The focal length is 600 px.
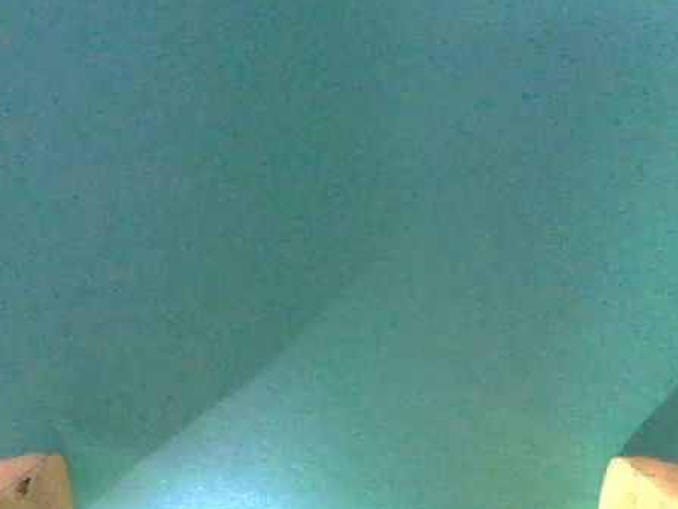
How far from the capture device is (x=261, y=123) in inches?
3.00

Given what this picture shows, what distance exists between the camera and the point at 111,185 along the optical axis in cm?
7.8

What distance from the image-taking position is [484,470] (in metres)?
0.09

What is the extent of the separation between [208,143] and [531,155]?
0.137ft

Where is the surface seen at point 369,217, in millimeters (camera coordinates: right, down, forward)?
(4, -5, 80)

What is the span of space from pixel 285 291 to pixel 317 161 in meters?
0.02

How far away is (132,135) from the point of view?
77mm

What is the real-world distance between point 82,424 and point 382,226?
5.4 centimetres

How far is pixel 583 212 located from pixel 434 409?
3.5 cm

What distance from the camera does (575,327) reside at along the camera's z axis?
8.5 centimetres

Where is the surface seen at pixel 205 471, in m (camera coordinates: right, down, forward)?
(-0.021, 0.034, 0.091)

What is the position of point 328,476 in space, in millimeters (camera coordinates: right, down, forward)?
(-2, 34, 92)

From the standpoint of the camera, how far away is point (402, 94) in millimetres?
75

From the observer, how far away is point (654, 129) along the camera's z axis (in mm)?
77

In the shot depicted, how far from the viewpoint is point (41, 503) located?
0.279 feet

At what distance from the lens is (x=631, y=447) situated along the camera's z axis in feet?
0.30

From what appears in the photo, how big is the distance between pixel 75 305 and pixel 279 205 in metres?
0.03
